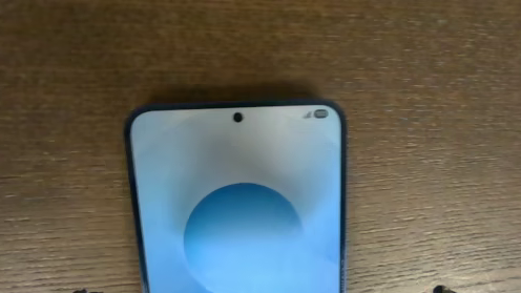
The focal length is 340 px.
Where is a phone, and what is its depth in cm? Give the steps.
Pixel: (236, 164)
Edges: (138, 238), (344, 238)
Size in the image = 344 - 138 = 206 px
Physical size ≈ 7.6 cm
Distance = focal length * physical size / size in the image = 340 * 7.6 / 206 = 12.5 cm
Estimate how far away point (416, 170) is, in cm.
13.9
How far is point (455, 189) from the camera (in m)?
0.143
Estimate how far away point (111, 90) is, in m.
0.118
